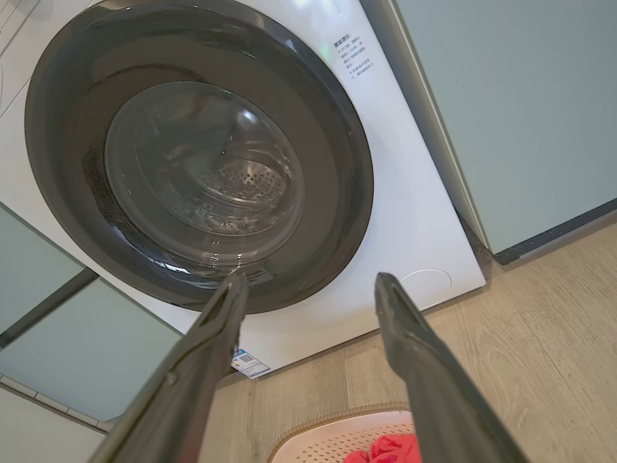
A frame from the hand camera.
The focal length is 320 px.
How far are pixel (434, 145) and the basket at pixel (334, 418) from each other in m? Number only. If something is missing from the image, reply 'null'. 0.443
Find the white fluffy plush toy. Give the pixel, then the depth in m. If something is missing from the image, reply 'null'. null
